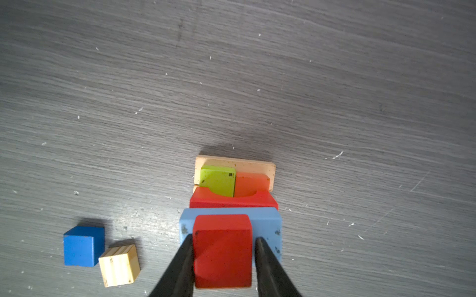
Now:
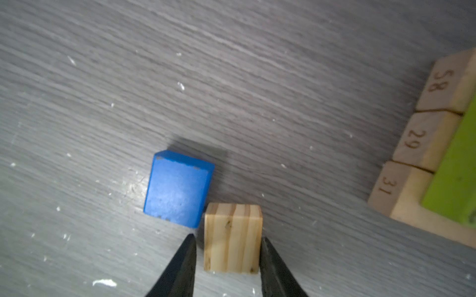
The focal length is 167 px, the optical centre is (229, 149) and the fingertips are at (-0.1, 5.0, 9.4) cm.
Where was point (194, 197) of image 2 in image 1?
[89, 251]
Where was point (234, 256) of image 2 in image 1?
[118, 275]
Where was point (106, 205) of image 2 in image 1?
[50, 263]
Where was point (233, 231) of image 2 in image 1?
[114, 263]
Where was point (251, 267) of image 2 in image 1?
[128, 280]
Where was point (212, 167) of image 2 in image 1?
[103, 230]
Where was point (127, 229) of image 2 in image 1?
[64, 273]
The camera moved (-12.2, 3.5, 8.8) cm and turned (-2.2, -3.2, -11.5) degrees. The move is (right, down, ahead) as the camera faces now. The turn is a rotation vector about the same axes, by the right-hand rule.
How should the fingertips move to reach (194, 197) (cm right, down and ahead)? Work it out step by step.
Same point in image 1: (89, 251)
Lens distortion: small
Without the rotation = (89, 251) rotated by (2.2, 3.2, 11.5) degrees = (91, 211)
Parallax in x = 91 - 194 = -103 px
Pixels from centre = 91 - 229 = -138 px
Depth = (focal length * move right - pixels from centre * move ahead) / parallax = (167 * (-12.2) - (-138) * 8.8) / (-103) = (-2037.4 - (-1214.4)) / (-103) = -823 / (-103) = 8.0 cm
Right of the camera = (x - centre x) * depth / focal length = (194 - 229) * 8.0 / 167 = -1.7 cm
Down from the camera = (y - centre y) * depth / focal length = (197 - 149) * 8.0 / 167 = 2.3 cm
Offset = (right, down, depth) - fingertips = (-1.7, 2.3, 8.0) - (-0.1, 5.0, 9.4) = (-1.6, -2.7, -1.4) cm
If I closed now, would that point be between the fingertips? no
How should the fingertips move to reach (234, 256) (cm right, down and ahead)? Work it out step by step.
Same point in image 1: (118, 275)
Lens distortion: small
Without the rotation = (118, 275) rotated by (2.2, 3.2, 11.5) degrees = (113, 239)
Parallax in x = 113 - 234 = -121 px
Pixels from centre = 113 - 229 = -116 px
Depth = (focal length * move right - pixels from centre * move ahead) / parallax = (167 * (-12.2) - (-116) * 8.8) / (-121) = (-2037.4 - (-1020.8)) / (-121) = -1016.6 / (-121) = 8.4 cm
Right of the camera ~ 0.2 cm
Down from the camera ~ 5.1 cm
Offset = (right, down, depth) - fingertips = (0.2, 5.1, 8.4) - (-0.1, 5.0, 9.4) = (0.3, 0.1, -1.0) cm
If I closed now, would that point be between the fingertips? yes
